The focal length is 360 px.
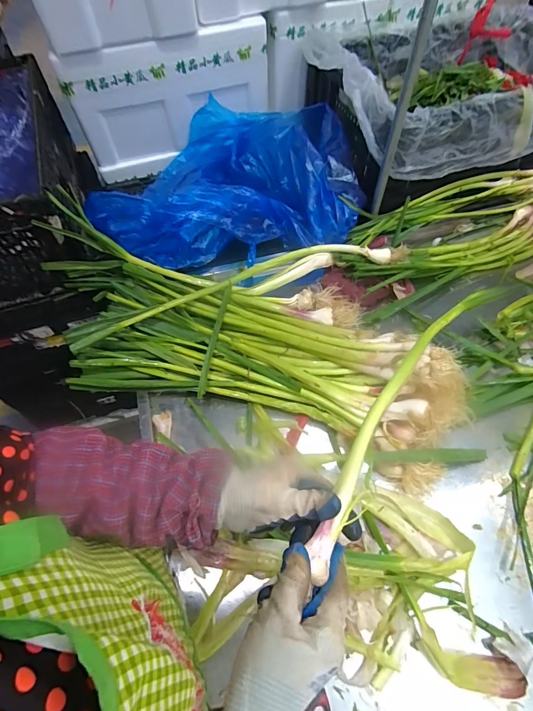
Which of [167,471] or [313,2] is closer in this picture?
[167,471]

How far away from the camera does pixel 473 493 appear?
544 mm

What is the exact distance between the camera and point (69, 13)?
0.69 m

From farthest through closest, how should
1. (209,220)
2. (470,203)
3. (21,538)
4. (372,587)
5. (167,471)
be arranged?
1. (470,203)
2. (209,220)
3. (372,587)
4. (167,471)
5. (21,538)

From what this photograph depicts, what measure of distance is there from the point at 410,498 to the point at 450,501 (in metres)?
0.07

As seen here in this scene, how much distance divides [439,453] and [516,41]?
3.538 ft

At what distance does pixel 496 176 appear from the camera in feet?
2.79

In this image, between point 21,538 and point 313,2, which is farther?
point 313,2

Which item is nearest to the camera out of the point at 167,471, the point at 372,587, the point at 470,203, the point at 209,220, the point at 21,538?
the point at 21,538

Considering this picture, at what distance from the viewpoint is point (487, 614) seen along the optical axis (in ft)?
1.51

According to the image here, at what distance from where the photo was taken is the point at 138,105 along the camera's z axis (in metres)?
0.84

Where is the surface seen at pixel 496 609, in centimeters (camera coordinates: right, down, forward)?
(29.7, 32.7, 46.4)

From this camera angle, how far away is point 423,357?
533mm

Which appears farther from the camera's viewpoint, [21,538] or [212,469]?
[212,469]

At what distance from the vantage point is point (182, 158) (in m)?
0.93

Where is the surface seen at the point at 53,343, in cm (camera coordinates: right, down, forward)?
(-48.4, -2.7, 81.6)

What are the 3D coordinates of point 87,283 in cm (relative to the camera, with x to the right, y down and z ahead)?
(-36.5, -14.7, 73.3)

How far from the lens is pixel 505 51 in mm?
929

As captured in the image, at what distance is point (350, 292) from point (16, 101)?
894 millimetres

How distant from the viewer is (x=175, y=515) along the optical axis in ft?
1.11

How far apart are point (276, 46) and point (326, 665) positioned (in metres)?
1.09

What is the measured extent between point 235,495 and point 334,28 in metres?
1.03

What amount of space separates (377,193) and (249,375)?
463mm
